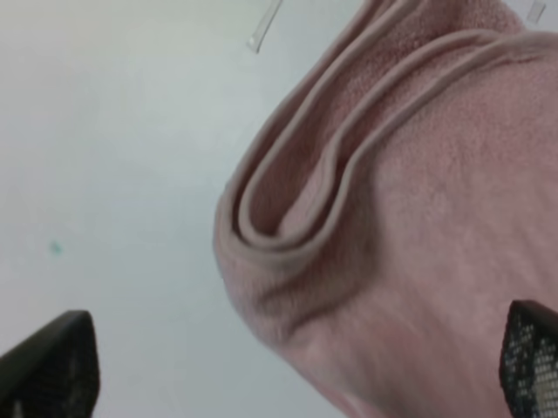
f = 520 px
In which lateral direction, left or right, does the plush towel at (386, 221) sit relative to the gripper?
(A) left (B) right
B

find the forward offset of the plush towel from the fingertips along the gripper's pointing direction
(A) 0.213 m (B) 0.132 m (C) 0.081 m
B

